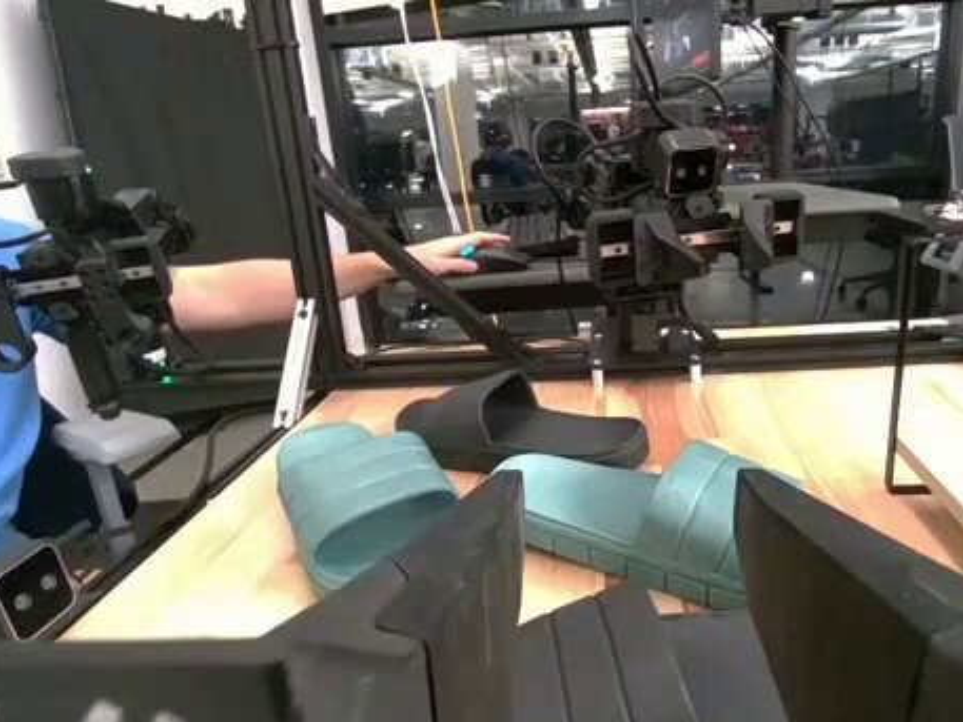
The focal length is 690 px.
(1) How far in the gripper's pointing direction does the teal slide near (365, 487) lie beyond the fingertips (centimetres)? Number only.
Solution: 27.0
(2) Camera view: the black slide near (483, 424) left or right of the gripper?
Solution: left
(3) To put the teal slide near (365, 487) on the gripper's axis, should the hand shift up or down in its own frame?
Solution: down
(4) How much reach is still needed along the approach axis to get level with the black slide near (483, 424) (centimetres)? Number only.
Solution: 40.5
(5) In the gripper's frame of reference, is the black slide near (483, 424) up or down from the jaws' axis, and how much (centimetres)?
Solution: down: 17.0
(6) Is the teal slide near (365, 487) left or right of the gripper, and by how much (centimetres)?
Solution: left: 13.8
